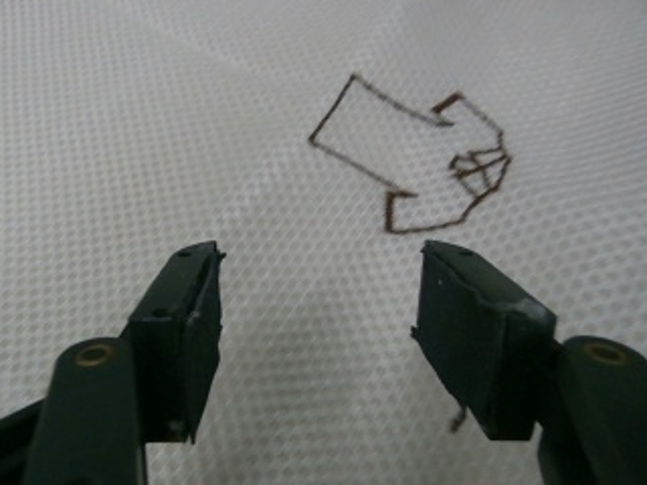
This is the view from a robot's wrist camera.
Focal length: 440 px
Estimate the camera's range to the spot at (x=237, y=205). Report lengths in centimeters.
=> Approximately 14.9 centimeters.
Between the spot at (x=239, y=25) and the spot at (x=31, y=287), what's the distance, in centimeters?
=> Approximately 13.4 centimeters.
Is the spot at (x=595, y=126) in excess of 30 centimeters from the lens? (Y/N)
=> N.
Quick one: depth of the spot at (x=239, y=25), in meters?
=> Approximately 0.187 meters.
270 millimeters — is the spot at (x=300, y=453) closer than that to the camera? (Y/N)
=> Y.
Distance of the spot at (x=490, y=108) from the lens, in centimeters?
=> Approximately 17.1 centimeters.
